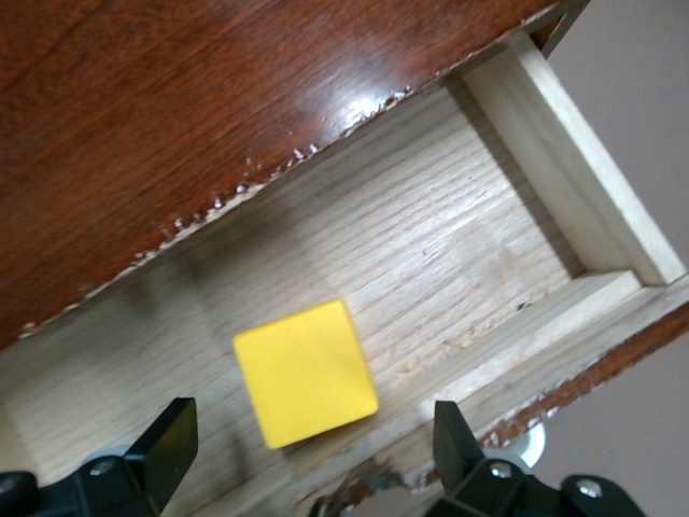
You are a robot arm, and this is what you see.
How far ahead of the fingertips is the yellow block seen at (x=303, y=361), measured along the gripper's pointing direction? A rough figure will do.
about 1 cm
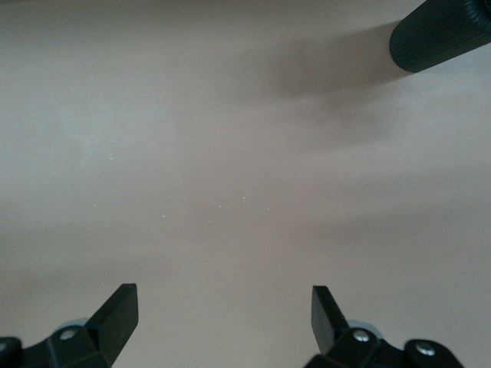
How far ahead of the fingertips is the dark ribbed cylinder seen at (x=446, y=28), measured along the gripper's pointing direction? A rough figure will do.
about 24 cm
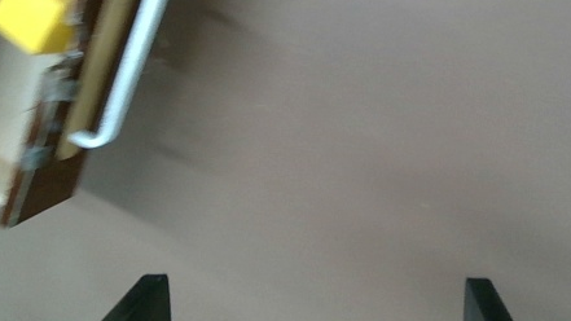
How far ahead of the fingertips is the yellow block seen at (x=29, y=12), measured along the gripper's pointing direction? A rough figure will do.
about 25 cm
